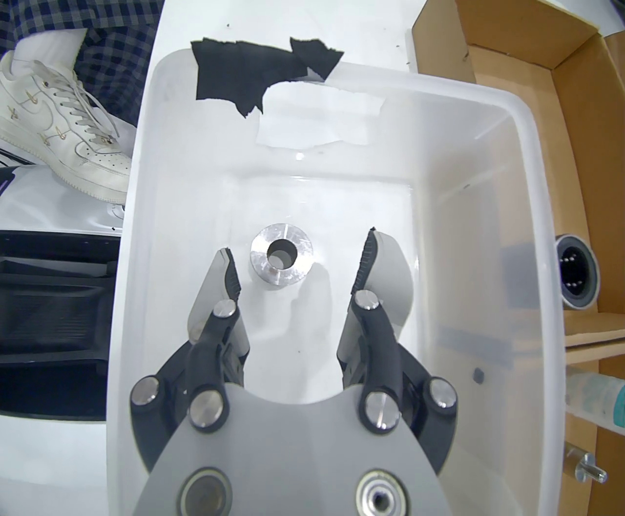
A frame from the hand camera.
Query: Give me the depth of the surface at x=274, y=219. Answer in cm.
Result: Close to 19.4 cm.
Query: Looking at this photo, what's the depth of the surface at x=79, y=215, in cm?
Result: Depth: 37.7 cm.
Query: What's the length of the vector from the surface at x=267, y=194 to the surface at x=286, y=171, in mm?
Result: Straight line: 26 mm.
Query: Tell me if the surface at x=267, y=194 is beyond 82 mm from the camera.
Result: Yes.
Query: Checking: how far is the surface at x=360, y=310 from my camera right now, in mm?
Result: It's 84 mm away.
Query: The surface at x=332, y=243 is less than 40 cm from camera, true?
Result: Yes.
